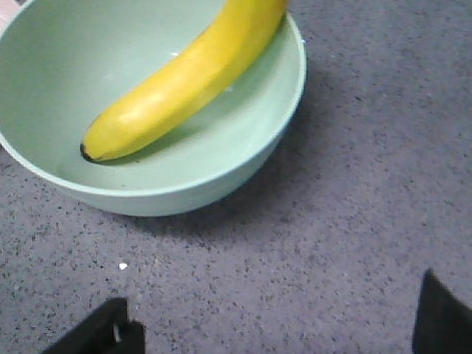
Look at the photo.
Along where the gripper points, the separation between its tips and the bowl @ 95,31 is 28.8 centimetres.
To bring the tool in line with the banana @ 184,85, nudge it left.
The bowl @ 95,31 is positioned to the gripper's left.
In the wrist camera image, pointing straight at the bowl @ 95,31 requires the gripper to move up.
To face the banana @ 184,85 head-on, the arm should shift in its camera frame up.
The remaining forward travel before the fingers are even with the banana @ 184,85 is 24.5 centimetres.
